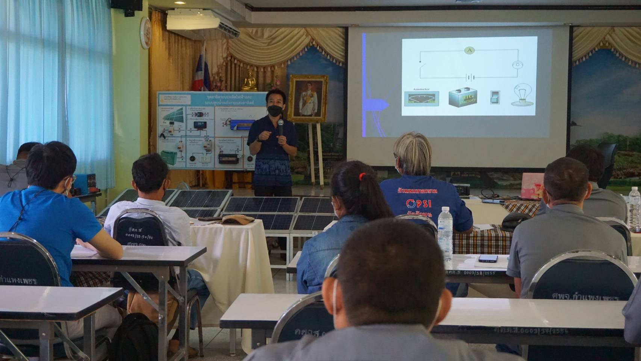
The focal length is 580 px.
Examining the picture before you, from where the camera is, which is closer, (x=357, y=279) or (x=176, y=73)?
(x=357, y=279)

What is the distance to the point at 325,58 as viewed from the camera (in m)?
10.0

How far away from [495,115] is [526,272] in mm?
7178

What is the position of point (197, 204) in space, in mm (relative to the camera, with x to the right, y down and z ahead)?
(-1127, 218, 5328)

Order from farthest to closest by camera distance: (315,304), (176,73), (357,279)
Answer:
(176,73) → (315,304) → (357,279)

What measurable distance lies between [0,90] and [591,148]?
441 cm

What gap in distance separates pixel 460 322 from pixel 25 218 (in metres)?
1.77

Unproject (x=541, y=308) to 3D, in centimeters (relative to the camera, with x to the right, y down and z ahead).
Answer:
(69, 40, 183)

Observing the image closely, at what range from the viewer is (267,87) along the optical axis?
10000 millimetres

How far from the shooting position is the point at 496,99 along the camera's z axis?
29.1 feet

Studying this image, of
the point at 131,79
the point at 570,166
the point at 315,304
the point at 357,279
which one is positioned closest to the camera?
the point at 357,279

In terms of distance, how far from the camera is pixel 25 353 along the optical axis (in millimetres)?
2184

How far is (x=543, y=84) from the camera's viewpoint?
8867mm

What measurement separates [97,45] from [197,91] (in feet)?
8.69

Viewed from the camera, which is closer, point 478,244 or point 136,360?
point 136,360

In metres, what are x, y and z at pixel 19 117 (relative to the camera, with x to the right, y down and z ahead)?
(-2.59, -0.54, 5.02)

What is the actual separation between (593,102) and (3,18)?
883 centimetres

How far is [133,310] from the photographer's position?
2.98 m

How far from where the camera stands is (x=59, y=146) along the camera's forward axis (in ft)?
8.20

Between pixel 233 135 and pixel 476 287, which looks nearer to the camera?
pixel 476 287

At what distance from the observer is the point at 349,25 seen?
30.2 ft

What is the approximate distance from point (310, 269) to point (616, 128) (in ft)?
30.8

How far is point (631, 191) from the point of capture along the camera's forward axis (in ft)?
12.6
